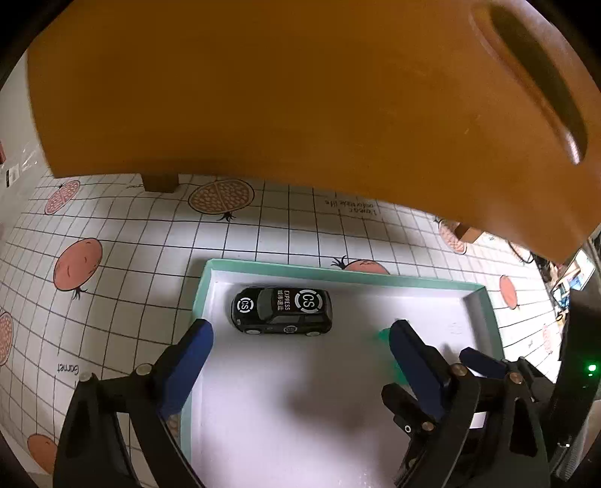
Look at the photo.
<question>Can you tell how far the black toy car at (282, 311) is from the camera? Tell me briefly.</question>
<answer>The black toy car at (282, 311) lies at roughly 15.5 centimetres from the camera.</answer>
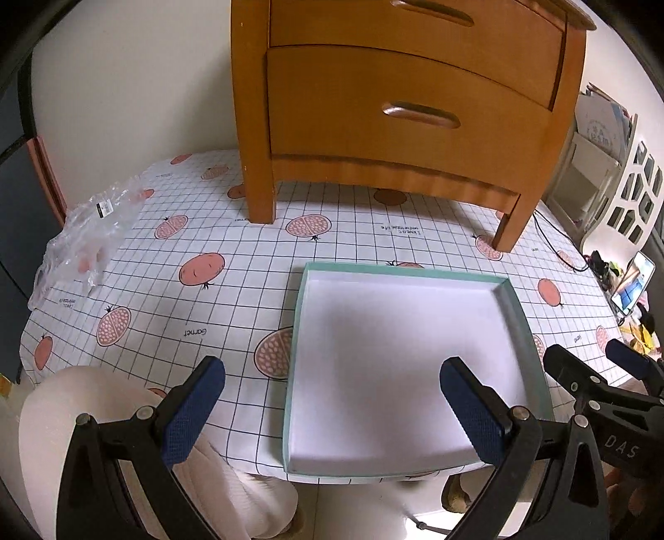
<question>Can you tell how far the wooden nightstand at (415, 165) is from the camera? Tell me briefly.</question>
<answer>The wooden nightstand at (415, 165) lies at roughly 30.0 centimetres from the camera.</answer>
